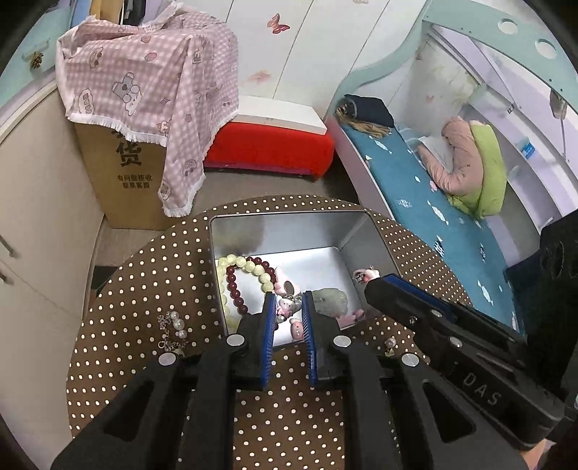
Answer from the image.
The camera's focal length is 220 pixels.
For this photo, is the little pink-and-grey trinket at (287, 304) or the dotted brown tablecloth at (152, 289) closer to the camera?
little pink-and-grey trinket

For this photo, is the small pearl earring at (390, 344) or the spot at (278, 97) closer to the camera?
small pearl earring at (390, 344)

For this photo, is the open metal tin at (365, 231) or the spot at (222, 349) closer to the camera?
spot at (222, 349)

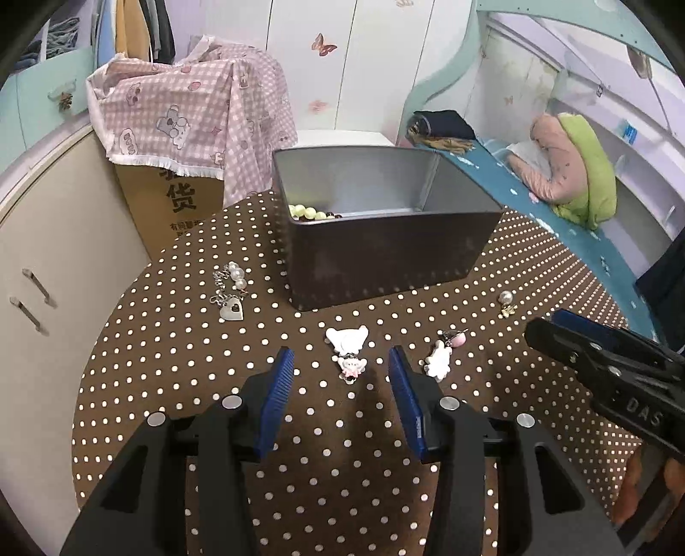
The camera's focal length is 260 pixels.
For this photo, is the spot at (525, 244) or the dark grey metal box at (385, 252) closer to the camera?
dark grey metal box at (385, 252)

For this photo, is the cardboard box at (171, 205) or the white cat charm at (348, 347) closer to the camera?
white cat charm

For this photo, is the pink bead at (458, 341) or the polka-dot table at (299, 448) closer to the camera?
polka-dot table

